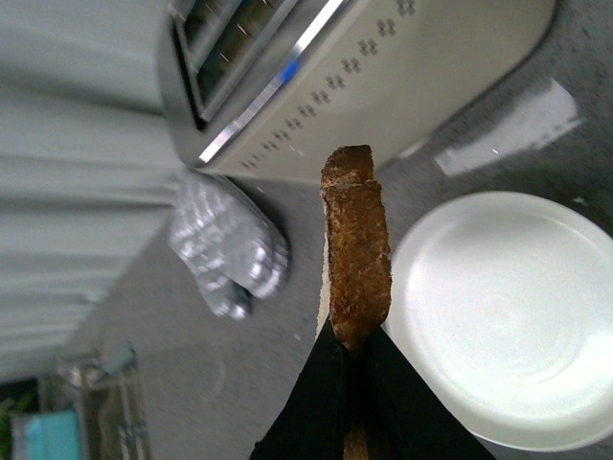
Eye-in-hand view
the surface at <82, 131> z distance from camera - 18.0in
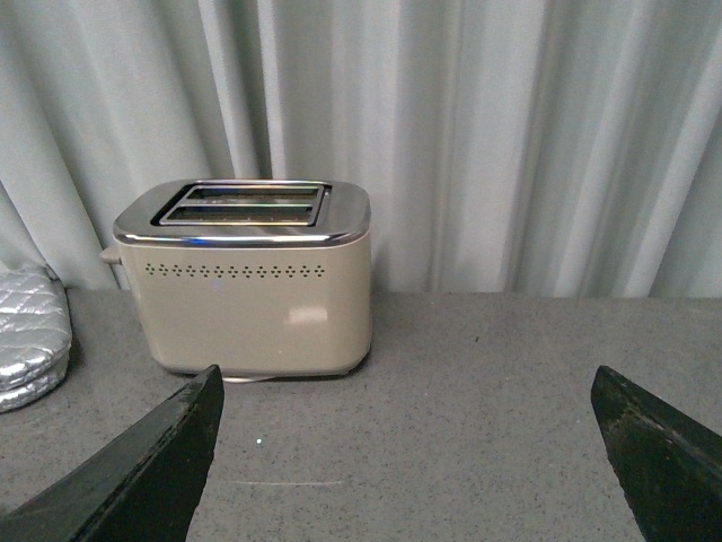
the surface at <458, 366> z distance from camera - 20.6in
